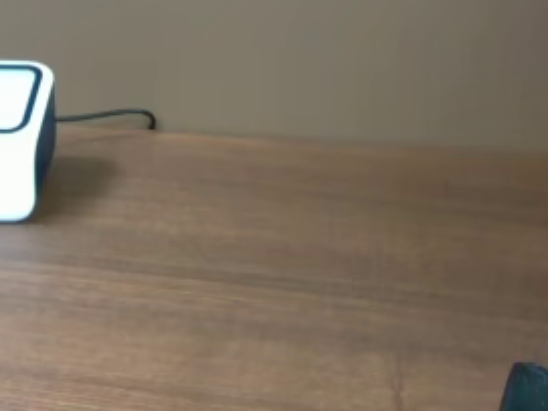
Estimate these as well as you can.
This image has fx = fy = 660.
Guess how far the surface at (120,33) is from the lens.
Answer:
Looks like 59.5cm.
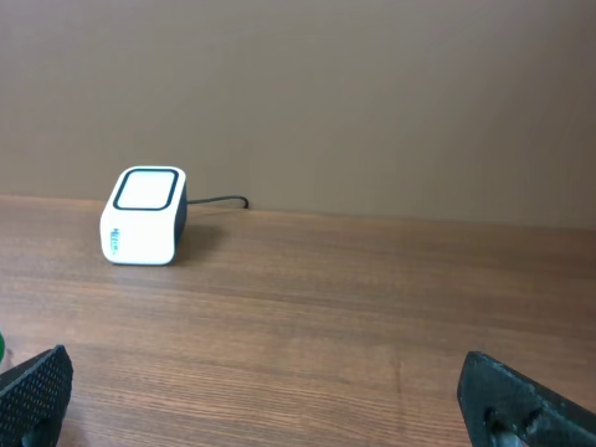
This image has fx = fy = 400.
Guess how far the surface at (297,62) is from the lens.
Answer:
Looks like 55.4cm.
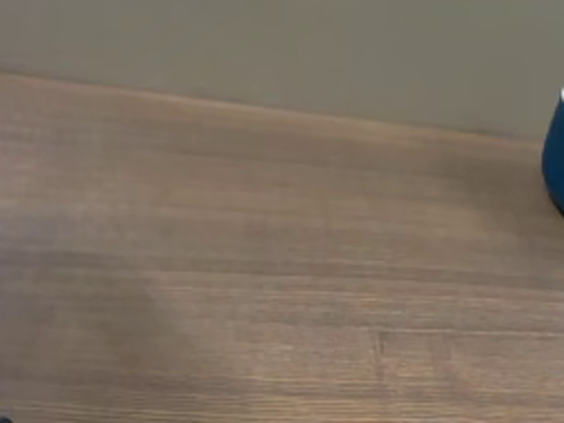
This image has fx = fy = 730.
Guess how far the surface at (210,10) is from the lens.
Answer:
Looks like 59.8cm.
